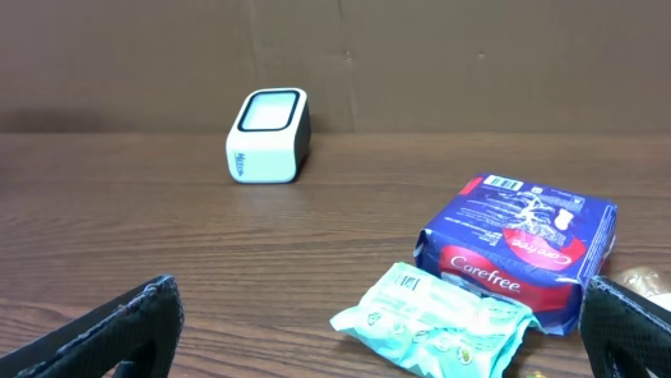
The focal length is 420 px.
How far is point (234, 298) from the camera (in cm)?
35.1
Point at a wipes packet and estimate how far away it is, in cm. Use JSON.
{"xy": [447, 332], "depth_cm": 27.1}
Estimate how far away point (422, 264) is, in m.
0.339
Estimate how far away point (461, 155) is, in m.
0.556
